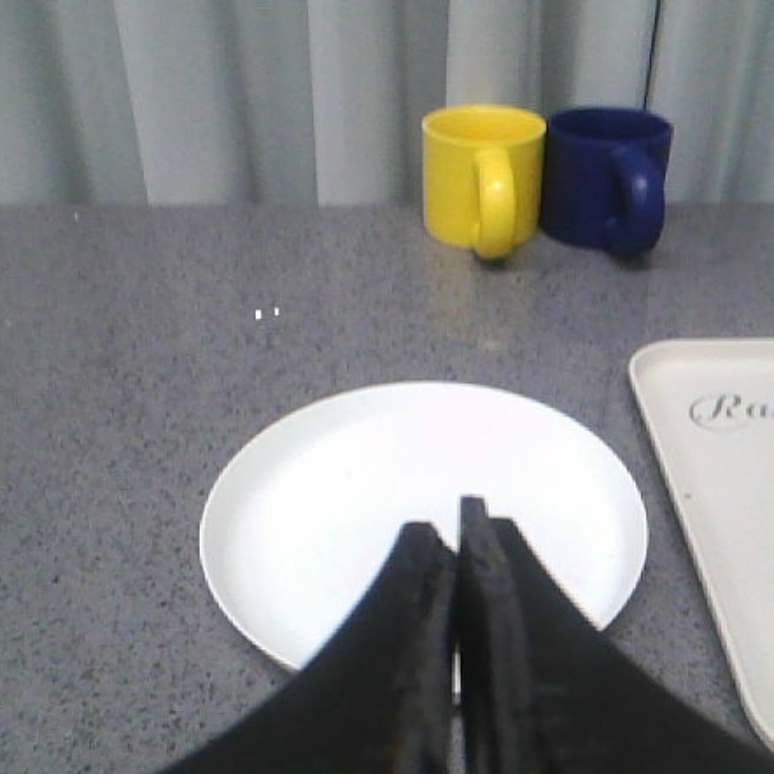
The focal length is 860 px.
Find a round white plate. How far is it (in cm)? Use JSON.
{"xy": [309, 506], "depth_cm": 39.4}
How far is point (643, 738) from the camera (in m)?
0.068
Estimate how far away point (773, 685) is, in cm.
31.5
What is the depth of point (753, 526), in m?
0.383
